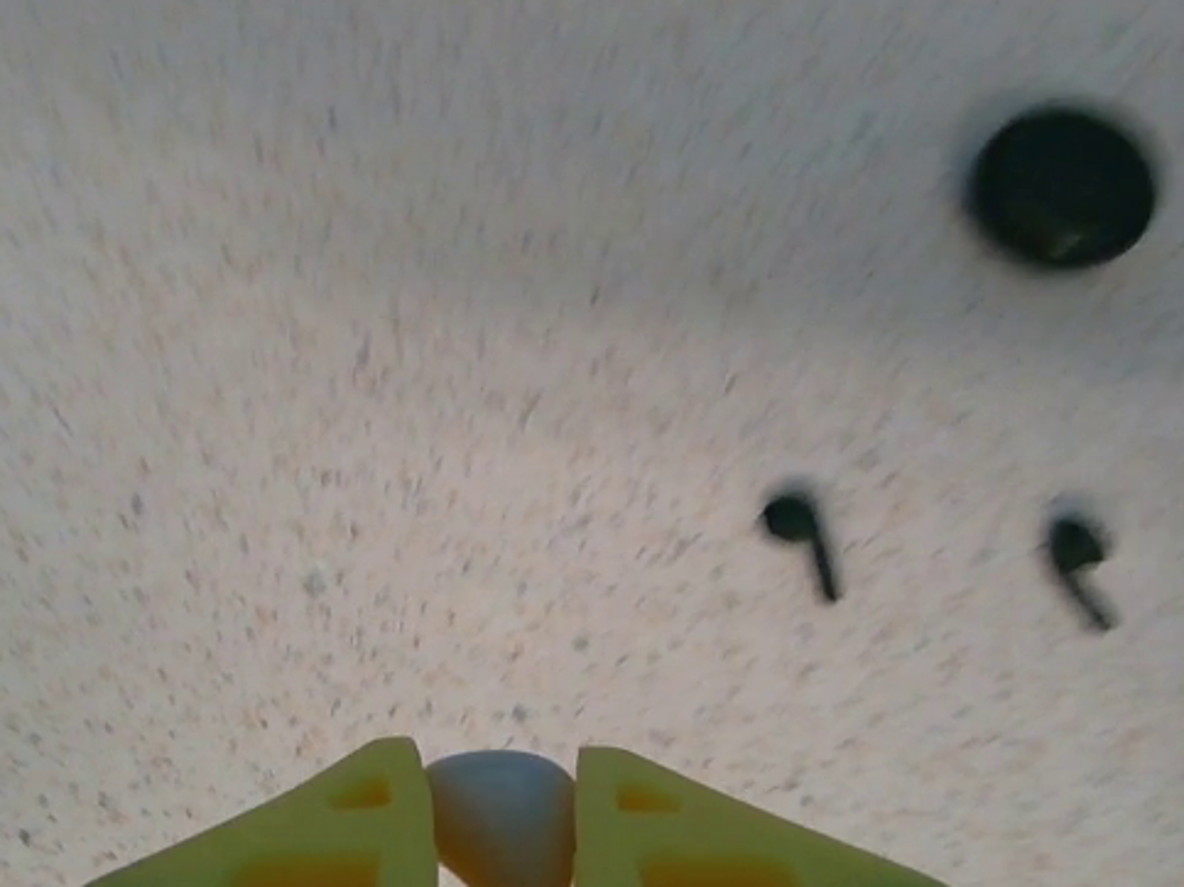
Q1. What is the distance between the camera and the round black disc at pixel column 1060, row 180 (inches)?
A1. It's roughly 10.4 inches from the lens.

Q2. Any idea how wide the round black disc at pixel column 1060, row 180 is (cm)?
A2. Just about 4.7 centimetres.

